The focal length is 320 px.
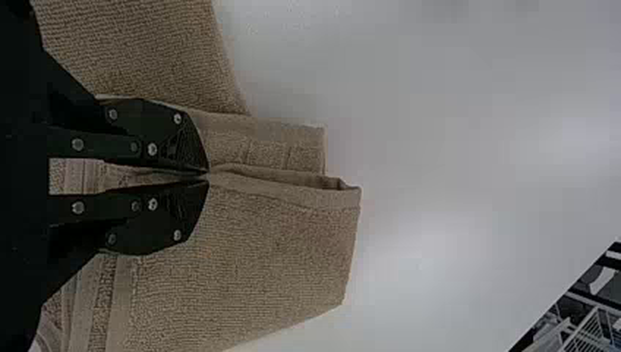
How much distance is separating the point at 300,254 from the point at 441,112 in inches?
7.80

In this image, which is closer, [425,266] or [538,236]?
[425,266]

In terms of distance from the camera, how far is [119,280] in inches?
7.82

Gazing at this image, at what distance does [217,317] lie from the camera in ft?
0.724

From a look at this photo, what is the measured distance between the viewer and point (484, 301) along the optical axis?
0.365 m

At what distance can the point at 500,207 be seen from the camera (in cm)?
36.4

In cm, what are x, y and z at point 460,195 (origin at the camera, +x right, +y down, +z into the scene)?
(15.5, 2.2, 33.7)

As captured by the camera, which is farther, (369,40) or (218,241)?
(369,40)

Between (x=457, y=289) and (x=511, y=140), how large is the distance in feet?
0.594

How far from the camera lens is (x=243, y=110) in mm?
235

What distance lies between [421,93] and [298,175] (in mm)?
151

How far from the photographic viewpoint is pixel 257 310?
232mm

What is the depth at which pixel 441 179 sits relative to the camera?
0.325m

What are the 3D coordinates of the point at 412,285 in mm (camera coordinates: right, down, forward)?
(98, 112, 320)

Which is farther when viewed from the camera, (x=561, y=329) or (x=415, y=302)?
(x=561, y=329)

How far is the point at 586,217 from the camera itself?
17.20 inches

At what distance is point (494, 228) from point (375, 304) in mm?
171

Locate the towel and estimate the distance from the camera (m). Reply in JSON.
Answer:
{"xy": [271, 257], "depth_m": 0.241}
